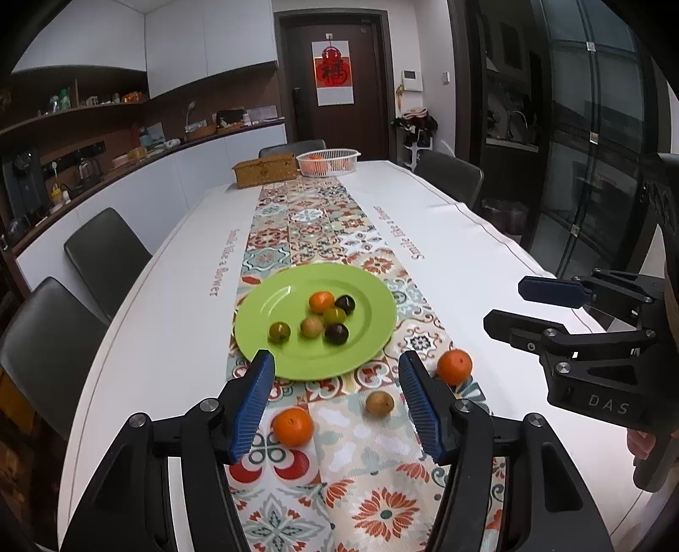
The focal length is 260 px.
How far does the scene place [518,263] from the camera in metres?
0.434

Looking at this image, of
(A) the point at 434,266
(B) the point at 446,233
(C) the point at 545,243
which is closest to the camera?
(A) the point at 434,266

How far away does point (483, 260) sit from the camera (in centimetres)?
44.8

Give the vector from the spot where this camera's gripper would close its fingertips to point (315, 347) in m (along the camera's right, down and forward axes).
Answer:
(-0.025, 0.039, 0.189)

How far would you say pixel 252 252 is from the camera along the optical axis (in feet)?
1.756

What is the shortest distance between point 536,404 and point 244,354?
36.0 cm

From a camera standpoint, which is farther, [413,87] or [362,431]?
[413,87]

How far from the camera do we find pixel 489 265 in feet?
1.425

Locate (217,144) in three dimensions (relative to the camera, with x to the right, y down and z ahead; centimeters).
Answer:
(-89.9, -108.3, 160.0)

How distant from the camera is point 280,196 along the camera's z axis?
0.820m

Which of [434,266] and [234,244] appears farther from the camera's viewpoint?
[234,244]

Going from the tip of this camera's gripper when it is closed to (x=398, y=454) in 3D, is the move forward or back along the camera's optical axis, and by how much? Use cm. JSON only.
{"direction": "forward", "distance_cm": 8.0}

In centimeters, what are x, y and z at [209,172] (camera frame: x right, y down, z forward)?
(-98.5, -90.1, 171.5)

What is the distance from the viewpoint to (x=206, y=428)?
0.063 meters

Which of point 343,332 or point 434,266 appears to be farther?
point 434,266

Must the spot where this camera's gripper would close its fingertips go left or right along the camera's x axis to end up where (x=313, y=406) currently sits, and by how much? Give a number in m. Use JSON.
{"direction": "left", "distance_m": 0.024}

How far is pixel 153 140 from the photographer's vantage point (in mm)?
1596

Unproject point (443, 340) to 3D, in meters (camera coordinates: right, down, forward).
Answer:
(0.139, 0.067, 0.315)

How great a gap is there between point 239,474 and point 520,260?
1.925ft

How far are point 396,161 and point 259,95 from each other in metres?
1.380

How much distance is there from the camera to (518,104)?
5.806ft

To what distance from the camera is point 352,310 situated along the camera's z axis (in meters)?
0.353

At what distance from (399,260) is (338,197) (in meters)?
0.383

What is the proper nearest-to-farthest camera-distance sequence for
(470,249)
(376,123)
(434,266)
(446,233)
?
(434,266) → (470,249) → (446,233) → (376,123)

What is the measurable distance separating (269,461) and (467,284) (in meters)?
0.382

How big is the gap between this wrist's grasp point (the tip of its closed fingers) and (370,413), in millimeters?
157

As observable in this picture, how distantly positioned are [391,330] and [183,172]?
82.04 inches
